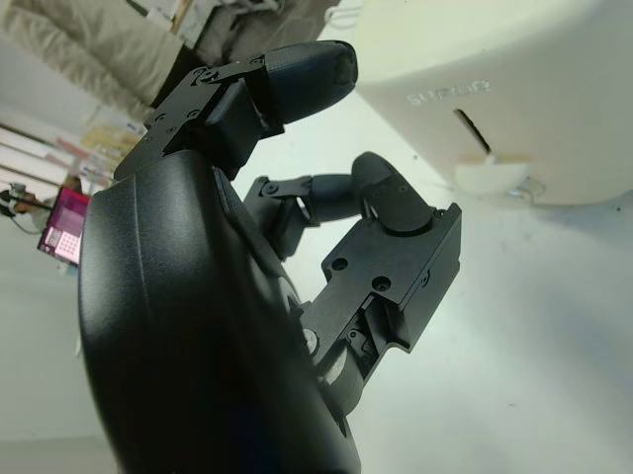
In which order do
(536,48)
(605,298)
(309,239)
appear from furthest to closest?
(309,239) > (605,298) > (536,48)

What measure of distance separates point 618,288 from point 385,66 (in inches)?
7.09

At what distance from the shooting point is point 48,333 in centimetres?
156.3

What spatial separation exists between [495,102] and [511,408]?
7.12 inches

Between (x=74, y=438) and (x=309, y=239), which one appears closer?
(x=309, y=239)

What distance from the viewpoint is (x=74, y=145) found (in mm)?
1539

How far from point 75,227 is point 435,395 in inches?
54.47

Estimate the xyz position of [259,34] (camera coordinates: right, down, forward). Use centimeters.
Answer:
(-39.2, -158.8, 238.5)

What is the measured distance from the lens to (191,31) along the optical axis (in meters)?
2.614

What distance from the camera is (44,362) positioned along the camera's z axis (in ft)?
4.844

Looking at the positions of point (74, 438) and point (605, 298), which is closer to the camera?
point (605, 298)

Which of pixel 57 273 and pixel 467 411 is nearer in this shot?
pixel 467 411

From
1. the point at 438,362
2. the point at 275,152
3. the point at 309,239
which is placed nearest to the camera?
the point at 438,362

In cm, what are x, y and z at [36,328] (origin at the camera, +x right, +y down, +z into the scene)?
(-145.8, 53.3, 154.7)

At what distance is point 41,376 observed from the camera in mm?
1439

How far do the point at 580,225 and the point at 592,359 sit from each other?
8.1cm

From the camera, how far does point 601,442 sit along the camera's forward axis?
0.146 metres

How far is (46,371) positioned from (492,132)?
2.081 m

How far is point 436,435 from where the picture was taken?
0.204m

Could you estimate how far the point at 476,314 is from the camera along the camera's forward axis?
0.211 meters

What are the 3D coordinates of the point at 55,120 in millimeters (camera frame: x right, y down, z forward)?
(-2568, -1104, 2954)

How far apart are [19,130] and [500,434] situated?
14.289 feet

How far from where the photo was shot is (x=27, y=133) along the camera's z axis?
9.861ft
